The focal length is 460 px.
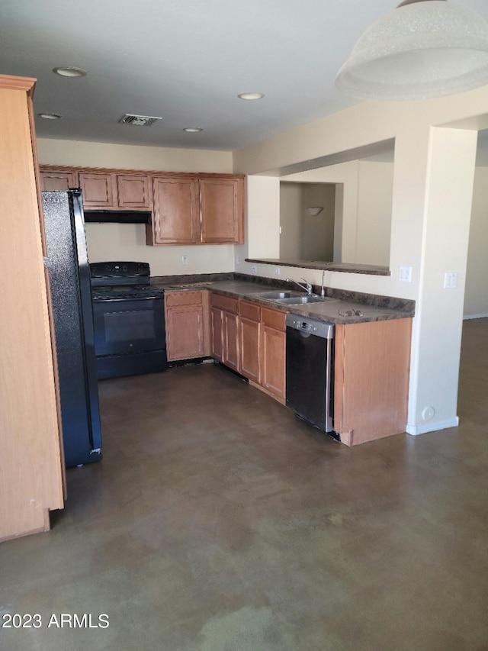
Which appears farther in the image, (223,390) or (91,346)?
(223,390)

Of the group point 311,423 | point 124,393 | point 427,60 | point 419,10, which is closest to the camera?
point 419,10

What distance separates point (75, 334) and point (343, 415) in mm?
1827

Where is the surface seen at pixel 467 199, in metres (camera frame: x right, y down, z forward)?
(1.52, -0.85, 3.14)

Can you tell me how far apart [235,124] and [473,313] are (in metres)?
5.21

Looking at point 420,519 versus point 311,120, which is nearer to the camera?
point 420,519

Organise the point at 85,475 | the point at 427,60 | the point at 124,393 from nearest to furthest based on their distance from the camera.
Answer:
the point at 427,60 < the point at 85,475 < the point at 124,393

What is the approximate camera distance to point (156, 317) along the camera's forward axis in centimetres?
484

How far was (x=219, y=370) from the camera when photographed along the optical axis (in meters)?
5.03

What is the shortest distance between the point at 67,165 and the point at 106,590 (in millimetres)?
4213

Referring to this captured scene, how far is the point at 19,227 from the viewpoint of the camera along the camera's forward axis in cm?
206

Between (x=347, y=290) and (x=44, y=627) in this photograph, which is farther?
(x=347, y=290)

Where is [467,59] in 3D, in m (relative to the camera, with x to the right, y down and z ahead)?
(0.65, -0.77, 1.35)

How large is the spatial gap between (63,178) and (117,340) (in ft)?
5.55

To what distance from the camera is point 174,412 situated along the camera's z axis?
3.85m

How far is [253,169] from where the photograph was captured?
5133mm

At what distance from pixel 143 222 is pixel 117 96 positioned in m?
1.98

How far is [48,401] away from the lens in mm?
2246

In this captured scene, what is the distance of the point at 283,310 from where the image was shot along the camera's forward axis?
12.2 feet

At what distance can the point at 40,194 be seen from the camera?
7.11 feet

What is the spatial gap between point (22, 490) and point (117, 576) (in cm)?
65

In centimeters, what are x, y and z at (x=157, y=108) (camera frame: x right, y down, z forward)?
(-68, -170, 363)

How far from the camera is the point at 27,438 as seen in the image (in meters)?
2.22
